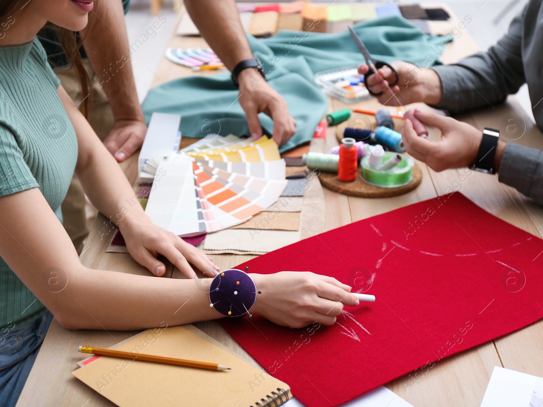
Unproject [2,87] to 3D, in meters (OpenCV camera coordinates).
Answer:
(-0.53, -0.23, 0.94)

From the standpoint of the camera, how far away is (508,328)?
86cm

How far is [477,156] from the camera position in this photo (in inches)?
50.6

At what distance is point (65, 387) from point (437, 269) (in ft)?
2.46

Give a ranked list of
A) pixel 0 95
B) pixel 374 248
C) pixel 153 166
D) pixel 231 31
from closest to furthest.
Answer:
pixel 0 95, pixel 374 248, pixel 153 166, pixel 231 31

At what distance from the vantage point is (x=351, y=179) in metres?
1.33

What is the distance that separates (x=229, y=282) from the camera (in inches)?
34.9

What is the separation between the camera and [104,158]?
1.25 meters

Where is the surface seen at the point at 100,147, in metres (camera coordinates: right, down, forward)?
(-0.46, -0.15, 1.27)

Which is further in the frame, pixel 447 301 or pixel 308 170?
pixel 308 170

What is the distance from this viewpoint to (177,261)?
100 cm

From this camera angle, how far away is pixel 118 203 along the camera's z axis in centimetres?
118

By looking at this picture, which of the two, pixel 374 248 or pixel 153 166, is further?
pixel 153 166

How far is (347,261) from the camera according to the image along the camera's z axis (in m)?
1.03

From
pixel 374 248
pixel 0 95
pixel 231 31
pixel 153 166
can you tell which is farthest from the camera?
pixel 231 31

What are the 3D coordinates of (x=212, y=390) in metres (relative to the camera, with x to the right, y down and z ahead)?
(-0.10, 0.30, 0.76)

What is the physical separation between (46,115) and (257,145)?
2.00 ft

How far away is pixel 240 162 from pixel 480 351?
2.68 ft

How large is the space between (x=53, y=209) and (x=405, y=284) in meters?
0.80

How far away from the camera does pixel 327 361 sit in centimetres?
81

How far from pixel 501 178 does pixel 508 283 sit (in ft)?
1.29

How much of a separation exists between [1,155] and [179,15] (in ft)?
6.01
